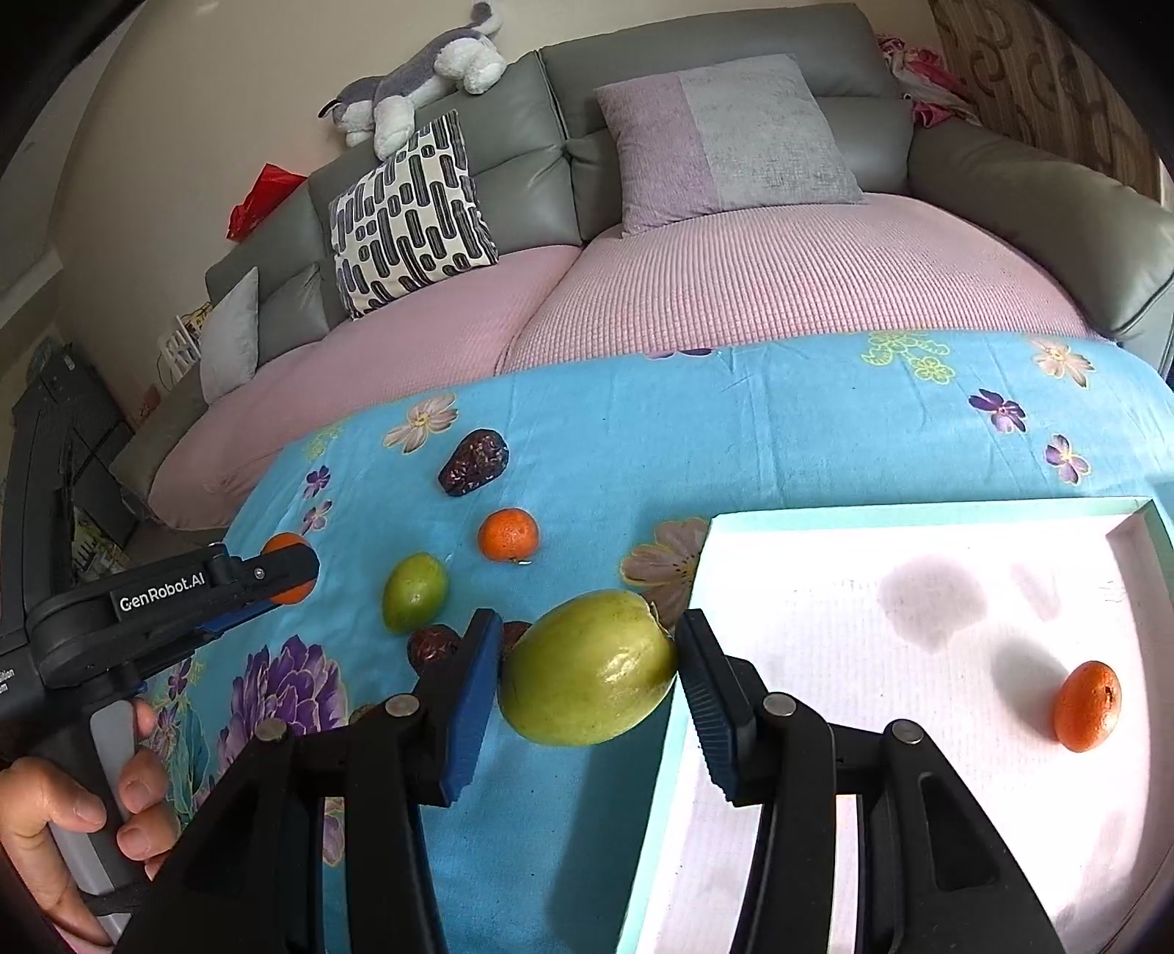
| width (the orange at [507, 534]) | 35 mm |
| which nearer the green fruit at [593, 667] or the orange at [507, 534] | the green fruit |
